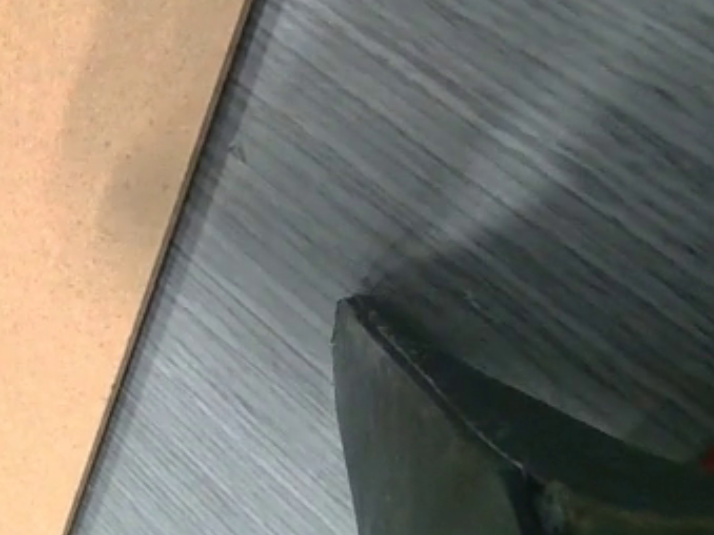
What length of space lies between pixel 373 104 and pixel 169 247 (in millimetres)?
52

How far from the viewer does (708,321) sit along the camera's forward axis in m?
0.13

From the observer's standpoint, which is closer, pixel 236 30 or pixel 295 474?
pixel 236 30

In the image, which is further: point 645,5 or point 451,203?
point 451,203

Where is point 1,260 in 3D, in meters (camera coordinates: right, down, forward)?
(-0.078, -0.001, 0.189)

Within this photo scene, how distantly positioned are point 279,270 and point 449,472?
67 mm

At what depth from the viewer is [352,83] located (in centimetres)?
13.7

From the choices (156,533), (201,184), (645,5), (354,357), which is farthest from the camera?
(156,533)

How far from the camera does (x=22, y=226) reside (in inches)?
7.20

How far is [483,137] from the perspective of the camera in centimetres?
13.1

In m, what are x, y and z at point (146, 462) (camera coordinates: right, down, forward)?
(-0.045, 0.041, 0.190)

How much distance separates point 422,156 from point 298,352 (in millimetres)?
44

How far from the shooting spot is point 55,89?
0.540ft

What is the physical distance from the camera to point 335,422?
162mm

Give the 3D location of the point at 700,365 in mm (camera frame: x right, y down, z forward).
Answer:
(43, 12, 130)

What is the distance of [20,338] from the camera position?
0.637ft

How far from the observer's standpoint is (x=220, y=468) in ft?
0.59

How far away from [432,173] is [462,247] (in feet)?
0.04

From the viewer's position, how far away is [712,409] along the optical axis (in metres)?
0.13

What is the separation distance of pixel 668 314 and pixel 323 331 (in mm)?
53

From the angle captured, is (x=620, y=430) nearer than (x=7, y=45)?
Yes

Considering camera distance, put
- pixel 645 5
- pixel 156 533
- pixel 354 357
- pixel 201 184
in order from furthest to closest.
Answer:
1. pixel 156 533
2. pixel 201 184
3. pixel 354 357
4. pixel 645 5
